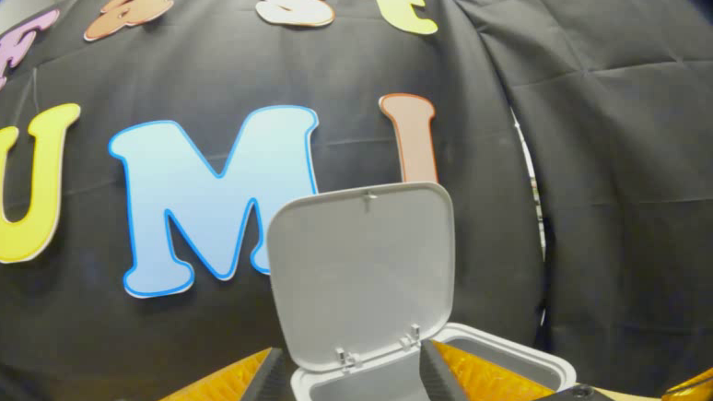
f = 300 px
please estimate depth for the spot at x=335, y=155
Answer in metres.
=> Maybe 0.613 metres.
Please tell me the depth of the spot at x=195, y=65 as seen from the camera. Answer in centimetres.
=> Maybe 50.4 centimetres.
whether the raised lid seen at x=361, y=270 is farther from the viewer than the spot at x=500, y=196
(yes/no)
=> No
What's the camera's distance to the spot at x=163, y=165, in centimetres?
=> Roughly 43.7 centimetres from the viewpoint.
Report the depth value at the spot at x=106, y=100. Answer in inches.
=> Its depth is about 16.0 inches.
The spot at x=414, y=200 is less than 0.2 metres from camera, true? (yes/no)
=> No
